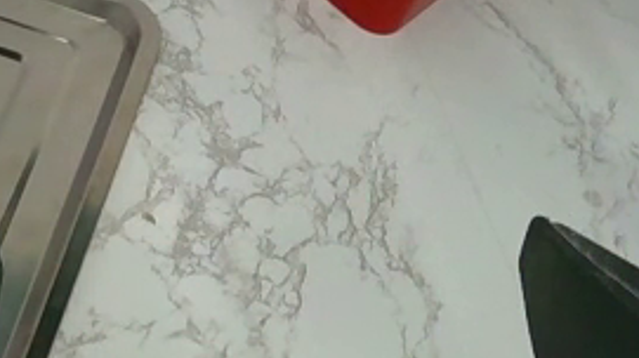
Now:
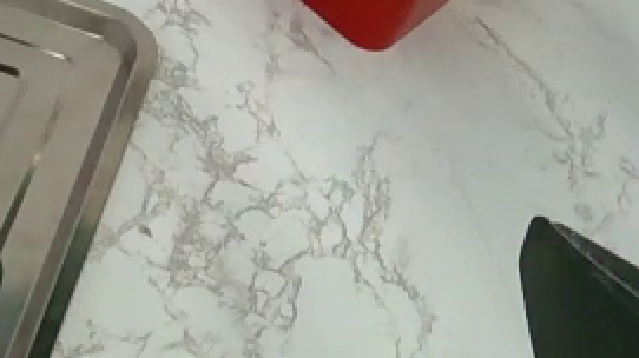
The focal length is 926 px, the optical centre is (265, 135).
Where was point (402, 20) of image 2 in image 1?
[409, 3]
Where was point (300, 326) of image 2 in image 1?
[305, 314]
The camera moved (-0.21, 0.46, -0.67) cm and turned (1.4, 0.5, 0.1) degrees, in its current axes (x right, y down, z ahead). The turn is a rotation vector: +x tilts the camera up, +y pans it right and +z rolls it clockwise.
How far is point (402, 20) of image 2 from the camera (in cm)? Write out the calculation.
Match in image 1: (409, 3)
Lens distortion: small
Without the rotation = (409, 3) rotated by (-1.4, -0.5, -0.1) degrees = (400, 26)
Shift in y = 26 − 20 = 6 px, too small to triangulate
Depth by eye ≈ 59.3 cm
